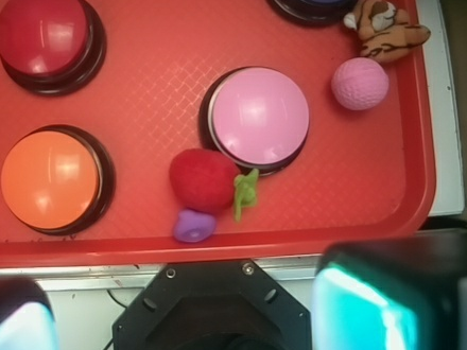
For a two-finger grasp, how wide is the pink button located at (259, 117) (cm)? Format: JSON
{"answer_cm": 7.6}
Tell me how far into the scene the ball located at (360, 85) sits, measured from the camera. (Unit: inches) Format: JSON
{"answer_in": 10.3}
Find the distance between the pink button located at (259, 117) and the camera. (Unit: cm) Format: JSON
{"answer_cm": 25.2}
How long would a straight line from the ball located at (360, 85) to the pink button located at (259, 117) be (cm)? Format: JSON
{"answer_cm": 8.5}
